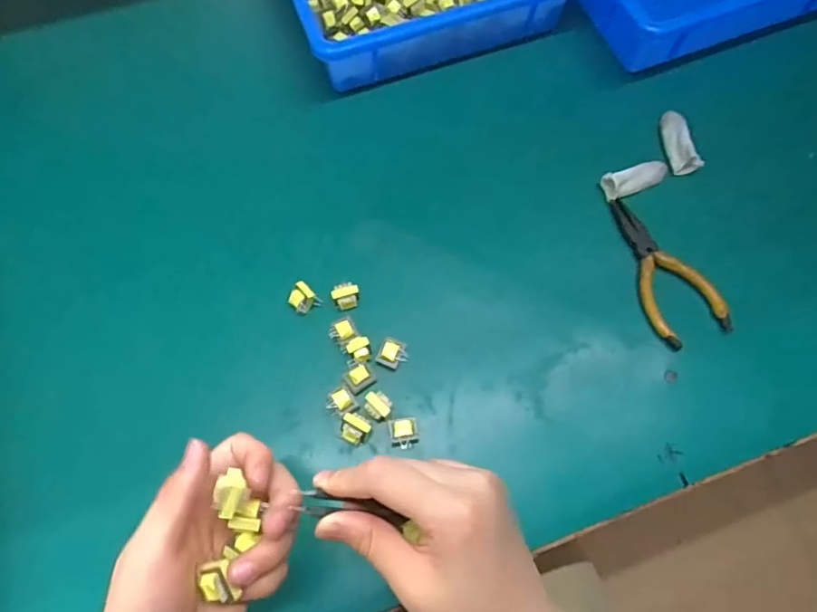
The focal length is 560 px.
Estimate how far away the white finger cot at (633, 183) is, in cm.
47.2
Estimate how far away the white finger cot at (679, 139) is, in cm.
48.6
